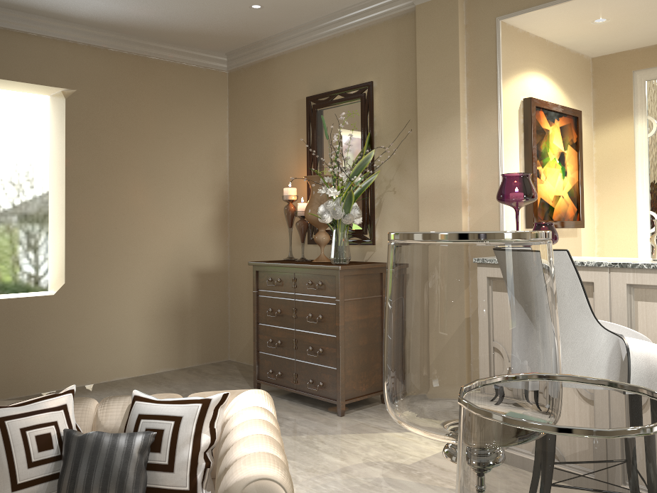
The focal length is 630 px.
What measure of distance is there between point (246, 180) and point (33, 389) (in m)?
2.01

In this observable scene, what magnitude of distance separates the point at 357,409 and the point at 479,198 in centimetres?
135

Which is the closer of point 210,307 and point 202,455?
point 202,455

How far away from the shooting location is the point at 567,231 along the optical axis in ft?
12.0

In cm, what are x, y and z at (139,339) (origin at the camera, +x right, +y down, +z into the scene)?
(-132, 65, 443)

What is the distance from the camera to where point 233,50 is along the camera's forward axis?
187 inches

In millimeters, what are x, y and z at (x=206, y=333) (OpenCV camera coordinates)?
(-927, 657, 4809)

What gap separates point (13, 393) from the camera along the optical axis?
12.7 ft

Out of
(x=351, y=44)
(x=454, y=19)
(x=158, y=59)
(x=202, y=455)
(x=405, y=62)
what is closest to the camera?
(x=202, y=455)

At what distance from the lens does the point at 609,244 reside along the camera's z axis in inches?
153

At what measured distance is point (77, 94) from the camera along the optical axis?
4.08 m

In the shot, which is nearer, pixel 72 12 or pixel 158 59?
pixel 72 12

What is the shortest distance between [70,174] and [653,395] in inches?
157

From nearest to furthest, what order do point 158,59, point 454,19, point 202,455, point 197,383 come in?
point 202,455 → point 454,19 → point 197,383 → point 158,59

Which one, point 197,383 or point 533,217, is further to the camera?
point 197,383

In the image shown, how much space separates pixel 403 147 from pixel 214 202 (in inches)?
70.6

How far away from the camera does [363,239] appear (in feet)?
12.6

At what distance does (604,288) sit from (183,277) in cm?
310

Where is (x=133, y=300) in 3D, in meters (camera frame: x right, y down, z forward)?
(-1.36, 0.38, 4.39)

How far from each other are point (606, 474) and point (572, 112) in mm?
3383

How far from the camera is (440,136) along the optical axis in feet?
11.1

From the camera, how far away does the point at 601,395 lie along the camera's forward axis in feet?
2.53

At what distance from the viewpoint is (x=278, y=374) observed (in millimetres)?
3795
